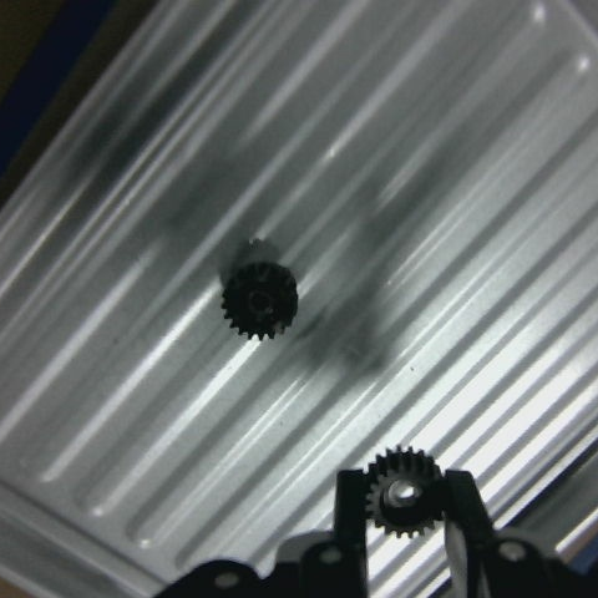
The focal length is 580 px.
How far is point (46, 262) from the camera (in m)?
0.165
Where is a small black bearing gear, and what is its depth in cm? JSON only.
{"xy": [261, 295], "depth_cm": 16.5}
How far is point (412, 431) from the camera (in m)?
0.192
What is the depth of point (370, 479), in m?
0.145
